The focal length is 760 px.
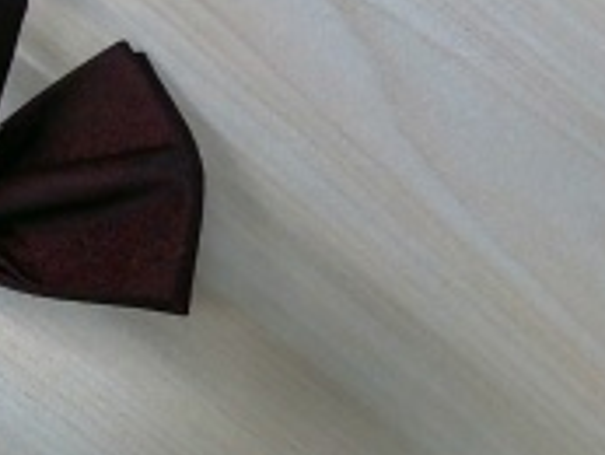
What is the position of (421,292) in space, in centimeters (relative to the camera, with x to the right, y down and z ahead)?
(2.6, 1.4, 17.1)

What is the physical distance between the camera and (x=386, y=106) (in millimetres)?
170

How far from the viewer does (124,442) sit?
0.163m

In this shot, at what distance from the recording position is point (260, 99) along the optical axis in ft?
0.546

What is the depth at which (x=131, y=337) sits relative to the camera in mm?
163

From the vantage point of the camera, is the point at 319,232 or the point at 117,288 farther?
the point at 319,232

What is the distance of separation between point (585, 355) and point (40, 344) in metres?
0.120

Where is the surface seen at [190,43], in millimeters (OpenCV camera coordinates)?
(-25, -41, 164)

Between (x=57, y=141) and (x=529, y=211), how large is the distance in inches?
4.09

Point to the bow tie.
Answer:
(82, 187)

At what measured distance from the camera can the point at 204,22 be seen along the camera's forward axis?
0.541ft

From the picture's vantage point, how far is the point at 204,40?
0.165 m

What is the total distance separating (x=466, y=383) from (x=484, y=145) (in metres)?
0.053

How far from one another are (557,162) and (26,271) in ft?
0.385

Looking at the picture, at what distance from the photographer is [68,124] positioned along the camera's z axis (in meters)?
0.150

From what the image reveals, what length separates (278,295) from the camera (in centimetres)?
16.7
